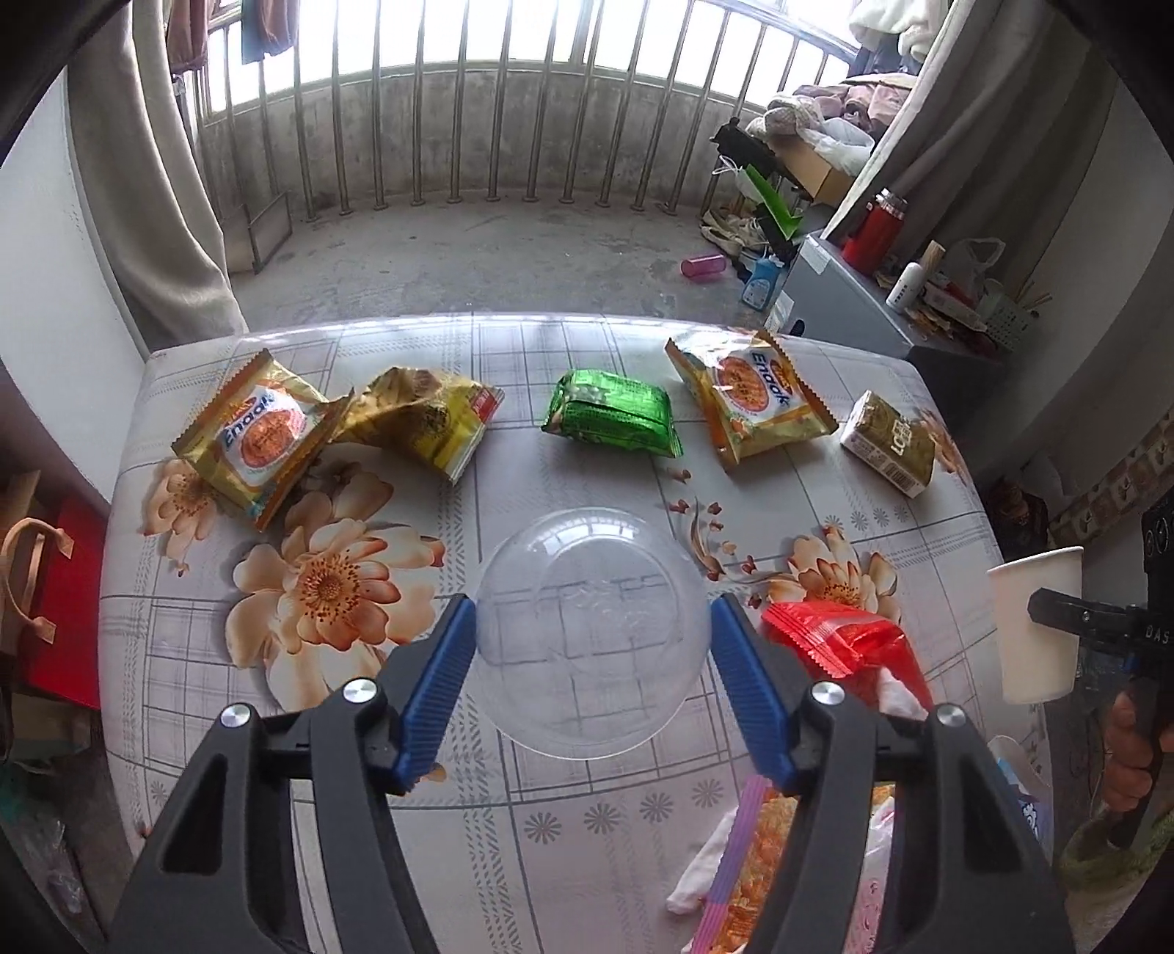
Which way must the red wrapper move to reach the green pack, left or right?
Left
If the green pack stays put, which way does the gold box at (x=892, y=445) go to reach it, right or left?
Left
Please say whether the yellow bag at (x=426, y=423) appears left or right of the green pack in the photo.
Left
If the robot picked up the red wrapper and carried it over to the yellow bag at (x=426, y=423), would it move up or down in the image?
Up
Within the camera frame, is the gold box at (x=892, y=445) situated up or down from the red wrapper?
Up
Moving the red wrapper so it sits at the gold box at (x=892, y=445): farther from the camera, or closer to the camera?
Farther
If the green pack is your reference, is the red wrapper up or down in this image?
Down
